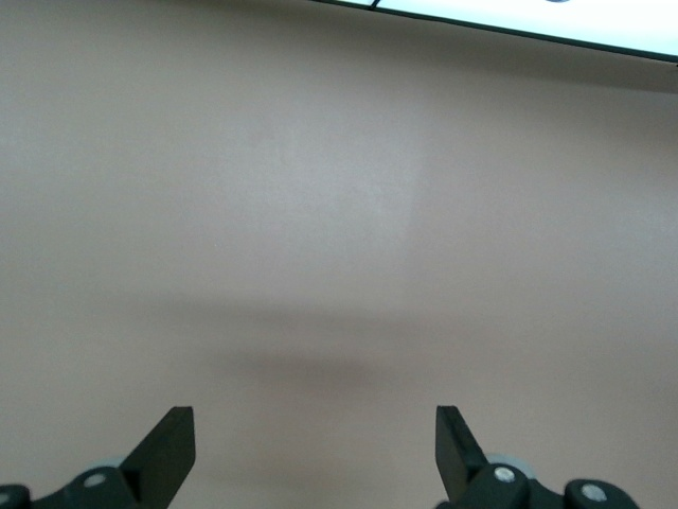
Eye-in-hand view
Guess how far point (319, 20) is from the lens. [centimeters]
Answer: The camera is 56 cm from point (319, 20).
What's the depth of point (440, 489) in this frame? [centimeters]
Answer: The depth is 62 cm.
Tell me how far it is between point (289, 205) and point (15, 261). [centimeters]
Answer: About 39 cm, straight-line.
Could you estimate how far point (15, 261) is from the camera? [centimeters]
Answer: Approximately 57 cm.
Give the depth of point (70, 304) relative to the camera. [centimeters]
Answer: That's 58 cm.
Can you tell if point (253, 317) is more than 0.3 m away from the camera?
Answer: Yes.
